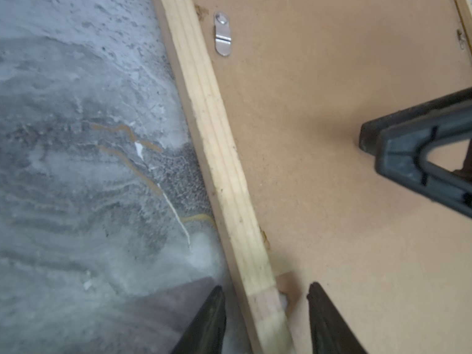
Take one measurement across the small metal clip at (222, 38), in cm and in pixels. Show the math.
Actual span ≈ 2.3 cm
Opposite edges: (221, 11), (223, 56)
Apparent span = √((223 − 221)² + (56 − 11)²) = 45 px
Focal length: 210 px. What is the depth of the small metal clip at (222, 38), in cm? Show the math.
Distance from the camera = focal length × actual span / apparent span = 210 × 2.3 / 45 = 10.7 cm
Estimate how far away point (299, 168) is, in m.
0.117
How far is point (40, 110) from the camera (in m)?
0.083
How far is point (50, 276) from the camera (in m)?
0.078
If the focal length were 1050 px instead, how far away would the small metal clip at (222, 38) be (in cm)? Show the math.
Distance from the camera = focal length × actual span / apparent span = 1050 × 2.3 / 45 = 53.7 cm
